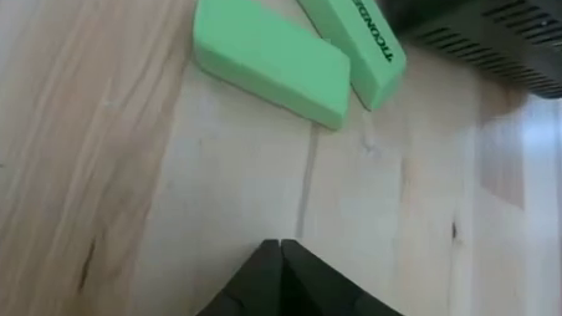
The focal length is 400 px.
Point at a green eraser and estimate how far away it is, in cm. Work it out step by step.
Position in the image: (261, 52)
Edges: (196, 16), (348, 92)
Size in the image = √((348 − 196)² + (92 − 16)²) = 170 px
True size ≈ 5.4 cm
Depth = focal length × true size ÷ size in the image = 400 × 5.4 ÷ 170 = 12.7 cm
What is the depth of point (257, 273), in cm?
8.3
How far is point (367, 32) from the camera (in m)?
0.139
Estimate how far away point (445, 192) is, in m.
0.166
